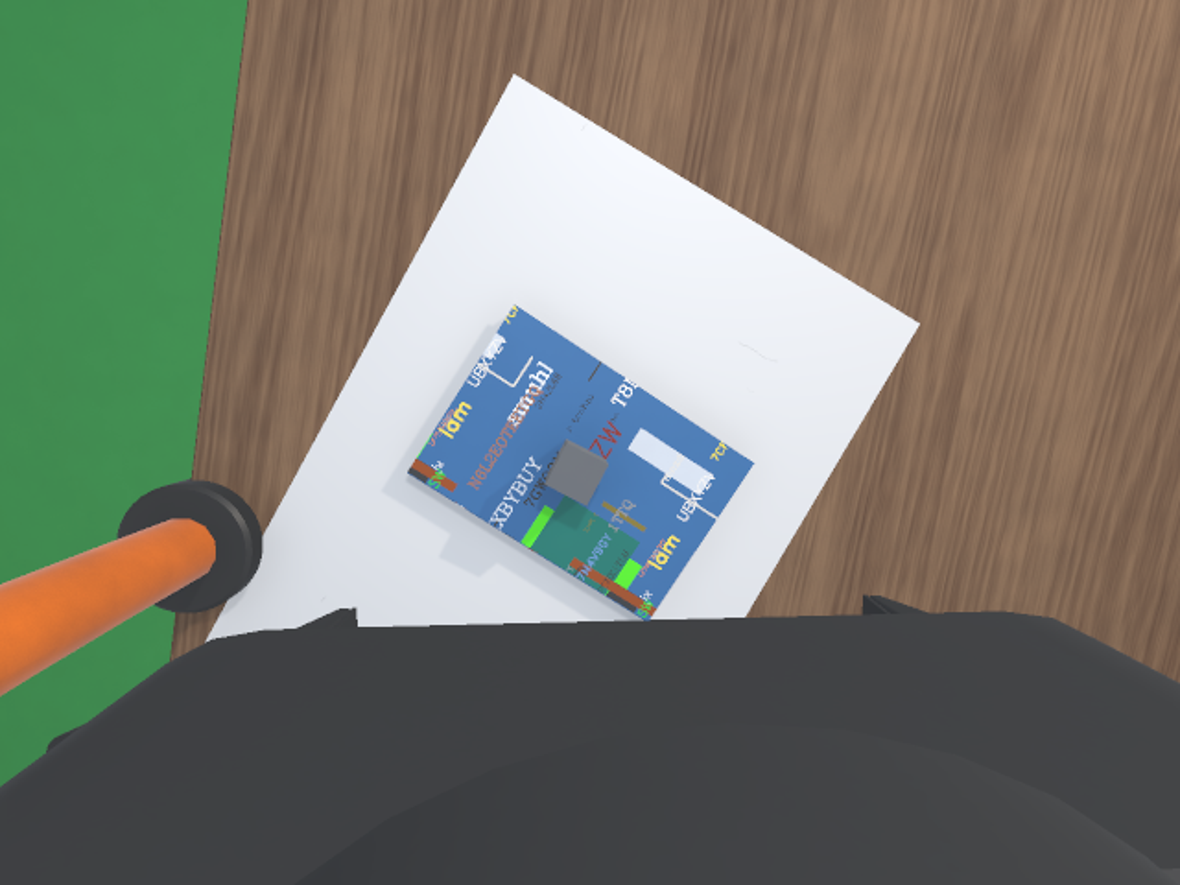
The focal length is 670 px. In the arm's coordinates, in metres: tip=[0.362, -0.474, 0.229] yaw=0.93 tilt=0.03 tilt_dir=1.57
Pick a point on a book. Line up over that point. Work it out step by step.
Book: pixel (603, 417)
Going straight down, the gripper lands at: (572, 456)
Gap right in the image ~ 0.023 m
Gap up in the image ~ 0.023 m
Image right, in the arm's axes = (cos(yaw), sin(yaw)) = (cos(0.93), sin(0.93)) = (0.598, 0.802)
Image up, in the arm's axes = (-sin(yaw), cos(yaw)) = (-0.802, 0.598)
Move = gap right * image right + gap up * image up = 0.023 * (0.598, 0.802) + 0.023 * (-0.802, 0.598) = (-0.005, 0.032) m
Goal = tip + move = (0.362, -0.474) + (-0.005, 0.032) = (0.357, -0.442) m
Distance to move = sqrt((-0.005)**2 + 0.032**2) = 0.032 m
Lined up already (within 0.02 m)? 0.032 >= 0.02, so no
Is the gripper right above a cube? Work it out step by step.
Cube: pixel (576, 472)
Going straight down, the gripper lands at: (572, 456)
Gap right in the image ~ 0.002 m
Gap up in the image ~ -0.011 m
Image right, in the arm's axes = (cos(yaw), sin(yaw)) = (cos(0.93), sin(0.93)) = (0.598, 0.802)
Image up, in the arm's axes = (-sin(yaw), cos(yaw)) = (-0.802, 0.598)
Move = gap right * image right + gap up * image up = 0.002 * (0.598, 0.802) + (-0.011) * (-0.802, 0.598) = (0.010, -0.005) m
Goal = tip + move = (0.362, -0.474) + (0.010, -0.005) = (0.372, -0.479) m
Distance to move = sqrt(0.010**2 + (-0.005)**2) = 0.011 m
Lined up (within 0.02 m)? 0.011 < 0.02, so yes
